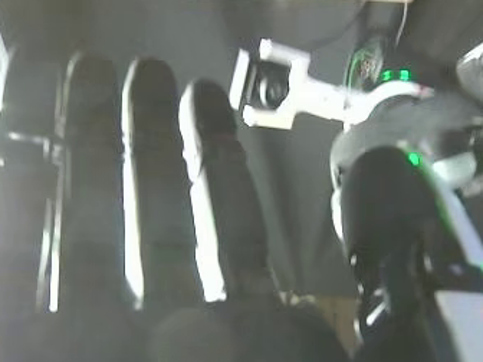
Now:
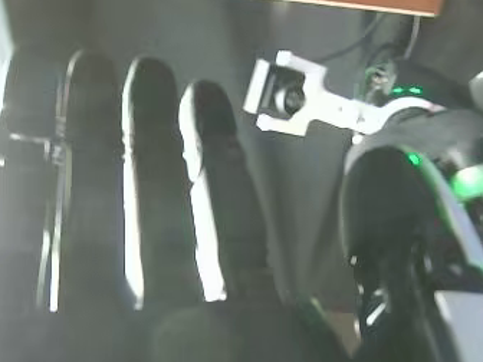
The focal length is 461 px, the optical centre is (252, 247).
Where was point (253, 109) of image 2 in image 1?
[237, 103]
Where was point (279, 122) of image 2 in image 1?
[264, 116]
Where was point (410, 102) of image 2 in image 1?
[398, 88]
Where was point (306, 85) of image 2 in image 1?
[292, 74]
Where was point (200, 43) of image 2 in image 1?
[193, 35]
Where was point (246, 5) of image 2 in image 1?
out of view
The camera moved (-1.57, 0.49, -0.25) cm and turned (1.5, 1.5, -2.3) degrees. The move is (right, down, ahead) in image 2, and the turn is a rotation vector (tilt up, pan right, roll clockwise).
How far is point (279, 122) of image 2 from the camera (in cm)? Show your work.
In image 1: (264, 116)
Lens distortion: small
Without the rotation = (264, 116) rotated by (-1.5, -1.5, 2.3) degrees = (257, 129)
Parallax in x = 257 - 279 = -22 px
Pixels from centre = 257 - 252 = 5 px
Depth = (focal length * move right - pixels from centre * move ahead) / parallax = (461 * (-1.57) - 5 * (-0.25)) / (-22) = (-723.77 - (-1.25)) / (-22) = -722.52 / (-22) = 32.8 cm
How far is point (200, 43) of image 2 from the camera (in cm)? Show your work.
In image 1: (193, 35)
Lens distortion: small
Without the rotation = (193, 35) rotated by (-1.5, -1.5, 2.3) degrees = (190, 46)
Parallax in x = 190 - 200 = -10 px
Pixels from centre = 190 - 252 = -62 px
Depth = (focal length * move right - pixels from centre * move ahead) / parallax = (461 * (-1.57) - (-62) * (-0.25)) / (-10) = (-723.77 - 15.5) / (-10) = -739.27 / (-10) = 73.9 cm
